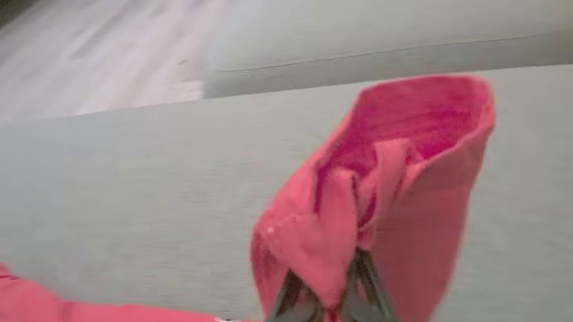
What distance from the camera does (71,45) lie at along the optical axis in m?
1.951

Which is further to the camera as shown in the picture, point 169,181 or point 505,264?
point 169,181

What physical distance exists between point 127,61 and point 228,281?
157.3cm

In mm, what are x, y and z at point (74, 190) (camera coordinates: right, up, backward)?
(-190, -28, -383)

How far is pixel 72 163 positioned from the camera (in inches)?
16.78

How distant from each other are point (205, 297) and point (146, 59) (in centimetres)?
151.8

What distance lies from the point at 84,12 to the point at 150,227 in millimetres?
2333

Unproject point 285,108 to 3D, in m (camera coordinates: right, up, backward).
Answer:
(0.000, 0.051, -0.415)

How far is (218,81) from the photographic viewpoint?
629mm

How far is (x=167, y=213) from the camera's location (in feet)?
1.055

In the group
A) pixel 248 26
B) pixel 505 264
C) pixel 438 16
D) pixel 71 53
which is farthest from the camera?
pixel 71 53

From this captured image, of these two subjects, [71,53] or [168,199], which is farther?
[71,53]

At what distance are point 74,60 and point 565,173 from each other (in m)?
1.921

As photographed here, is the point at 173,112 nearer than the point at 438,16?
Yes

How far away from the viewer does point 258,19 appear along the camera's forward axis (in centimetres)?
66.3

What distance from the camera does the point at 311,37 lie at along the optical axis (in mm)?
596

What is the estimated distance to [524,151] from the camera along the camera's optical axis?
0.930 ft

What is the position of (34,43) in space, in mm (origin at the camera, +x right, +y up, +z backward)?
(-1188, 549, -2129)

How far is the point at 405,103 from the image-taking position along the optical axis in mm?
131

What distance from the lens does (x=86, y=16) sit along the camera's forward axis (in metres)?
2.244

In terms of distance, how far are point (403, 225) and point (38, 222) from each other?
350 millimetres

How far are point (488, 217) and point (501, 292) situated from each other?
5.5cm

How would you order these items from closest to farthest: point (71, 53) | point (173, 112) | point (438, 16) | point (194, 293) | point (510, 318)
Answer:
point (510, 318), point (194, 293), point (173, 112), point (438, 16), point (71, 53)
